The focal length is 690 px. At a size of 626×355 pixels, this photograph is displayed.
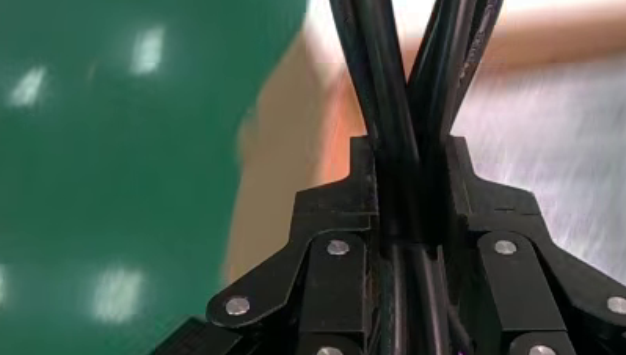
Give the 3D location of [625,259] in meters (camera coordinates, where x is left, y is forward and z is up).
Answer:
(-0.131, 0.278, -0.035)

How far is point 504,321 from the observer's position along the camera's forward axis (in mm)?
98

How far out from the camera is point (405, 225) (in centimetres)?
15.0

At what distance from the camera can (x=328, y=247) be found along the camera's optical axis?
12.1 cm

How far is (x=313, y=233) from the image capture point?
0.127 meters

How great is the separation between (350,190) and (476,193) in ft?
0.084

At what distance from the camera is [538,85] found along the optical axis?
31.5 centimetres

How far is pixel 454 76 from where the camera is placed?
144 mm

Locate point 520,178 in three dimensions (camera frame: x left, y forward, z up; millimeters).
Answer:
(-97, 312, 0)

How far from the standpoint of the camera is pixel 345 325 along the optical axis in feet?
0.327

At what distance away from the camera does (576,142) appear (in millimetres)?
299

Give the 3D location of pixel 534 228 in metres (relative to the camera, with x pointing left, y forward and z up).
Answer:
(-0.041, 0.124, -0.009)

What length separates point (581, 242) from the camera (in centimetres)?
28.9
